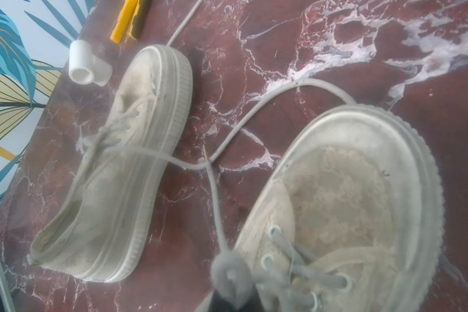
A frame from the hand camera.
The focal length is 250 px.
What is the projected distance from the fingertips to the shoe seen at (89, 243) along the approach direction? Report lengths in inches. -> 4.3
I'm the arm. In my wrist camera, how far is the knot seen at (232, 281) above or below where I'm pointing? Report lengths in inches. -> up by 0.4
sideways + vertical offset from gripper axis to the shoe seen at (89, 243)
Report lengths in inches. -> left by 5.2; down by 3.5
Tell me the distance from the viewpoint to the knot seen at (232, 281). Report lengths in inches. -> 3.5
